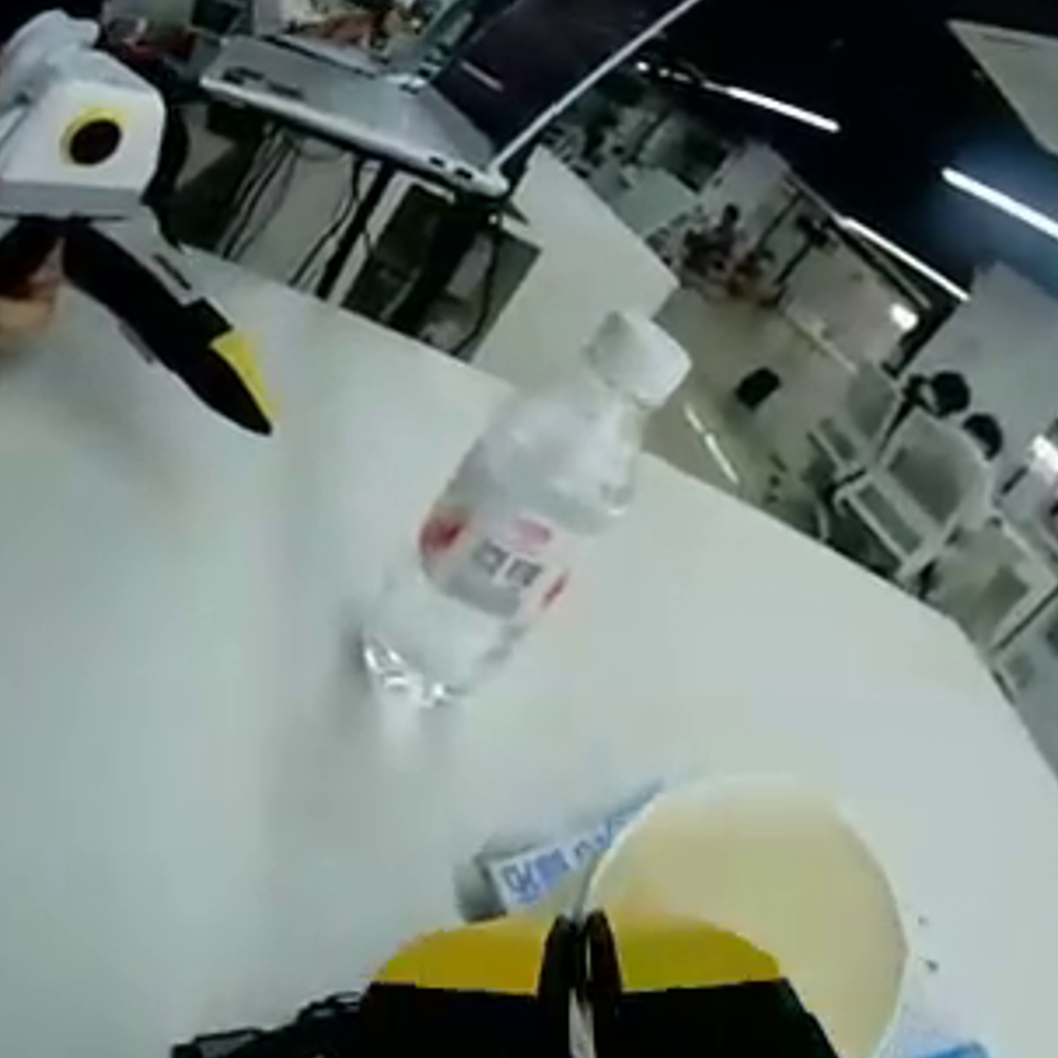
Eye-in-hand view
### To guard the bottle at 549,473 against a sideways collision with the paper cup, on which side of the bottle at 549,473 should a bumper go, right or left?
Right

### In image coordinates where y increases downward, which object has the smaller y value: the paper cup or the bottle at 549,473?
The bottle

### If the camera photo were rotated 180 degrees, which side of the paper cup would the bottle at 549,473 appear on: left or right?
Right

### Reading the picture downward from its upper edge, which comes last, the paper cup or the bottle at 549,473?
The paper cup

